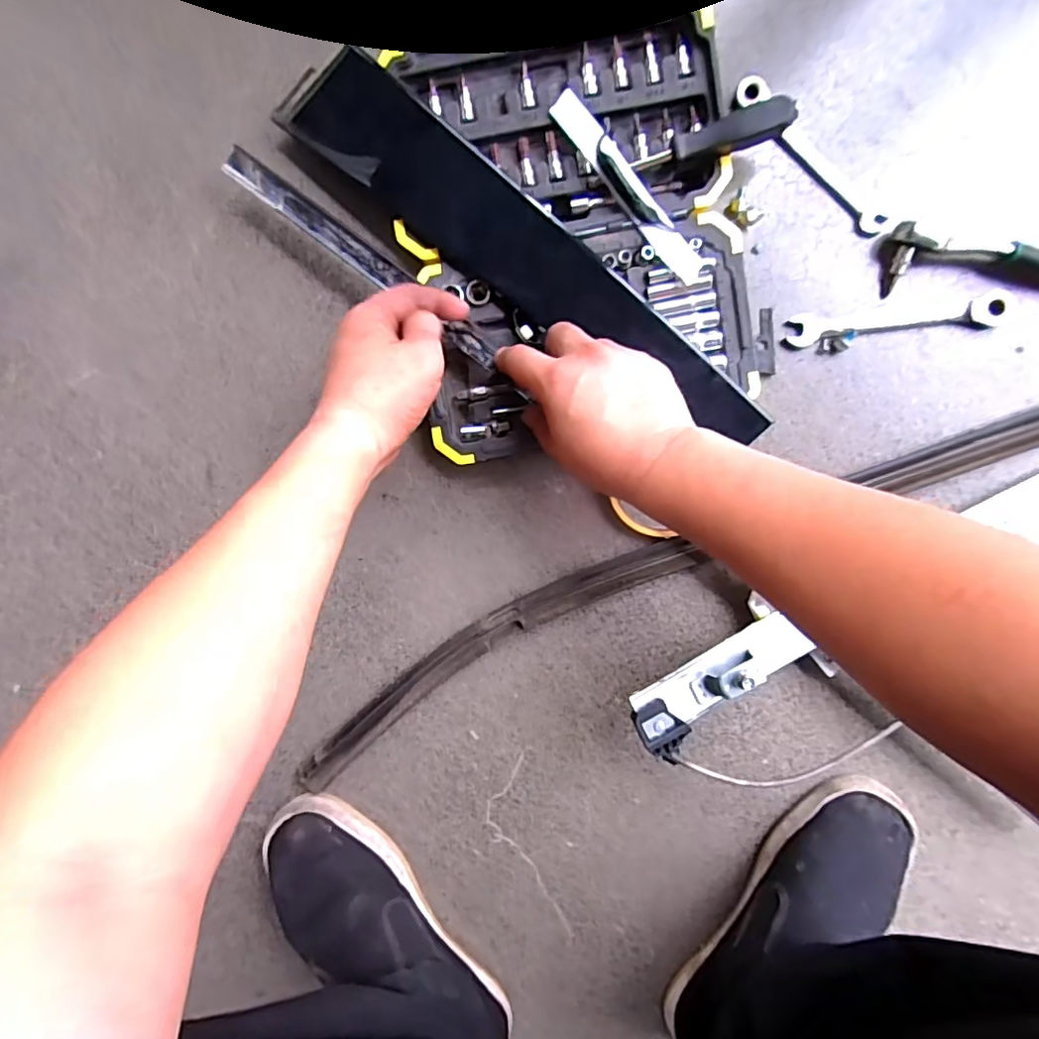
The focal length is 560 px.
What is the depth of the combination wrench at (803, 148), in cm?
43.2
